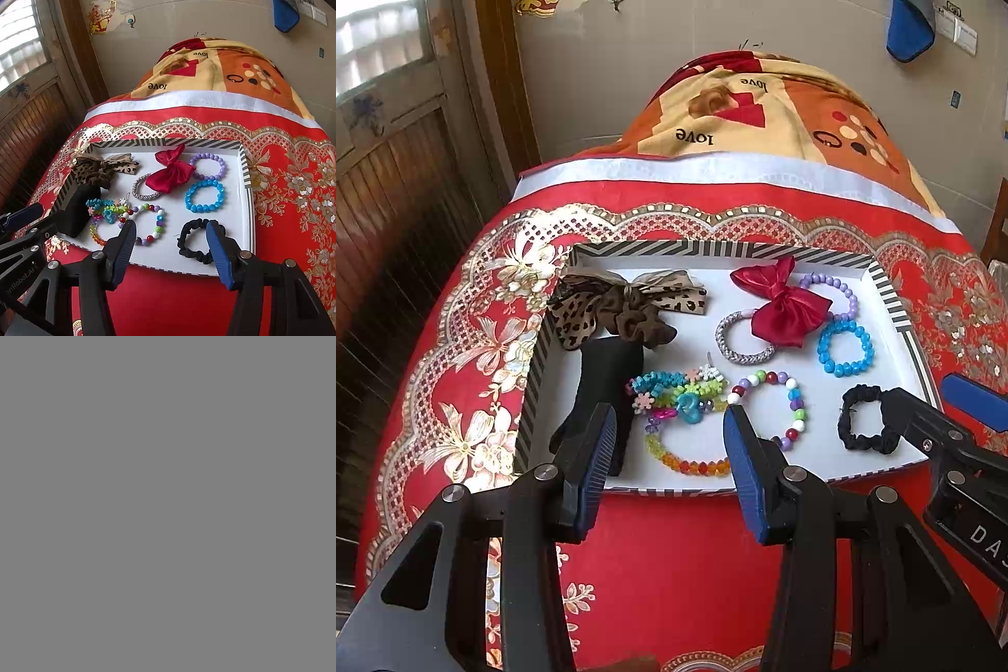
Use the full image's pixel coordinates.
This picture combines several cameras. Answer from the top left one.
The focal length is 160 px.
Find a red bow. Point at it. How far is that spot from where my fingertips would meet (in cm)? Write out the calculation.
Where the fingertips would meet: pixel (169, 227), depth ≈ 12.9 cm
Red bow: pixel (172, 173), depth ≈ 25.7 cm
Ahead = object depth - fingertip depth = 25.7 - 12.9 = 12.8 cm
Right of the fingertips ≈ 0.6 cm
Down from the fingertips ≈ -5.2 cm
Total distance = √(ahead² + right² + down²) = √(12.8² + 0.6² + (-5.2)²) = 13.8 cm
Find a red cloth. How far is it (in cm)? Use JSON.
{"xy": [296, 194], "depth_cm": 21.9}
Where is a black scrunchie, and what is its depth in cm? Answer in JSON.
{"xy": [193, 240], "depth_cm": 20.6}
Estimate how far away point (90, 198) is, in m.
0.252
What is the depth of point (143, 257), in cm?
20.2
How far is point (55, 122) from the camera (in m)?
0.481
